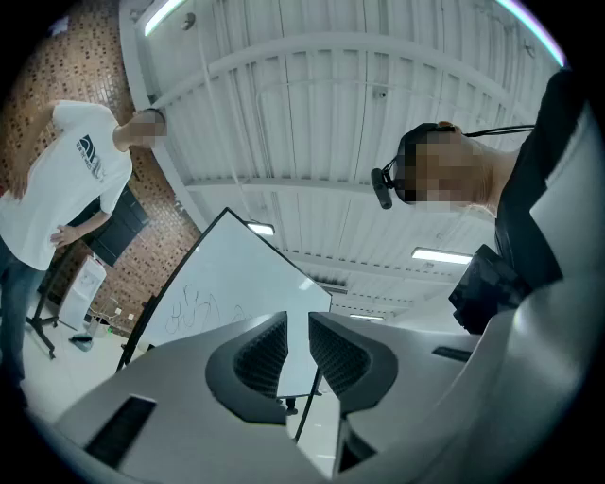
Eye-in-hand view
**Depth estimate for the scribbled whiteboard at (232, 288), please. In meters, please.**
The scribbled whiteboard at (232, 288) sits about 0.655 m away.

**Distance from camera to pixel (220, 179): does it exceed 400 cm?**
No

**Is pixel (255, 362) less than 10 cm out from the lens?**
Yes

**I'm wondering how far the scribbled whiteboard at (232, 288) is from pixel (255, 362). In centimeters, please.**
Around 69.2 cm.

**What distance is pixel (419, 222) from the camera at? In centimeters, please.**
Pixel (419, 222) sits about 177.1 cm away.

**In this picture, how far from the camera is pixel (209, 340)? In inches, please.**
That's 2.4 in.

